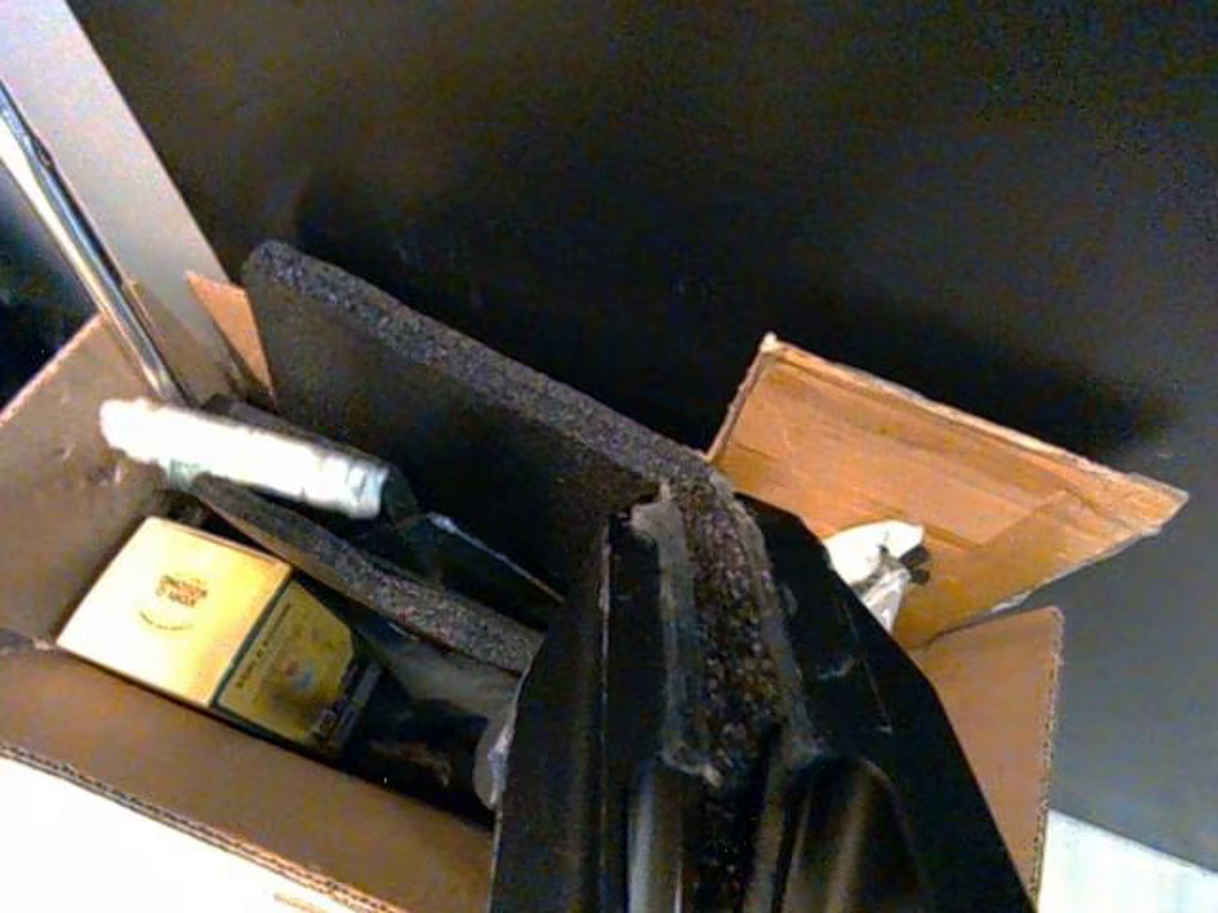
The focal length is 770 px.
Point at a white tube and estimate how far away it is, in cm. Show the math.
Pixel: (238, 457)
Endpoints: (99, 428), (380, 493)
Apparent size = √((380 − 99)² + (493 − 428)²) = 288 px
True size ≈ 14.7 cm
Depth = focal length × true size ÷ apparent size = 770 × 14.7 ÷ 288 = 39.3 cm
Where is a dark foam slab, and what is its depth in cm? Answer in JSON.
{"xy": [459, 436], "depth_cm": 36.2}
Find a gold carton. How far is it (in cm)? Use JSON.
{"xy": [212, 619], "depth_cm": 37.6}
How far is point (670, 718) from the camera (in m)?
0.063
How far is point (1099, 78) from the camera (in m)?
0.177
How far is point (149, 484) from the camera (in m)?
0.427
